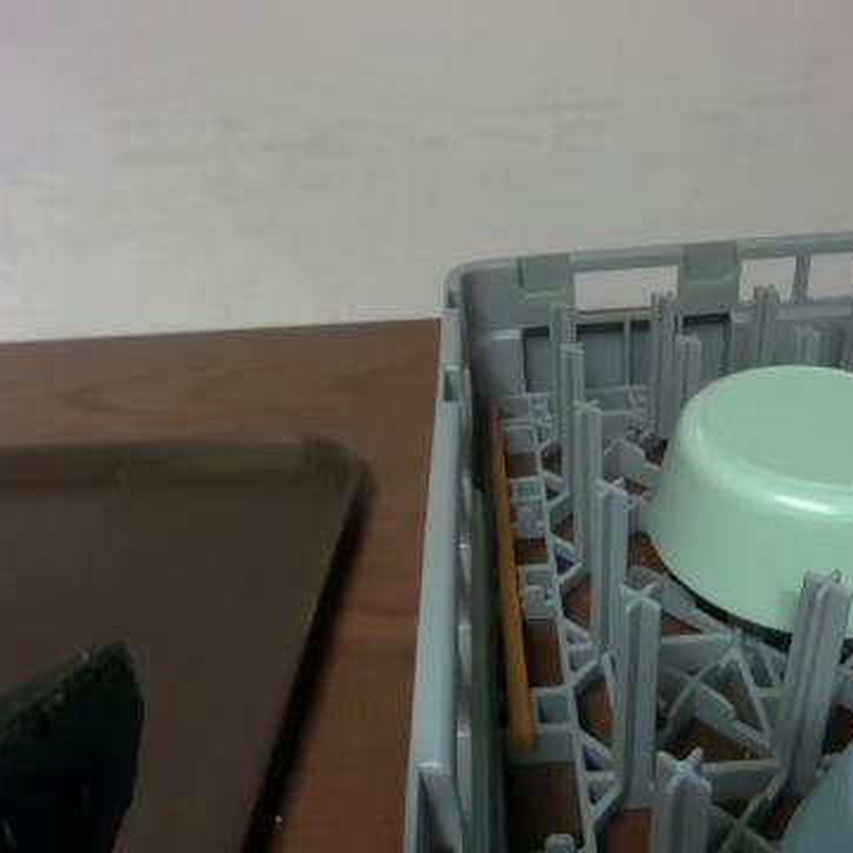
| end effector to the wooden chopstick at (517, 676) axial (cm) | 14.9 |
| the wooden chopstick at (517, 676) offset from gripper (L/R) (cm) | right by 0.5 |
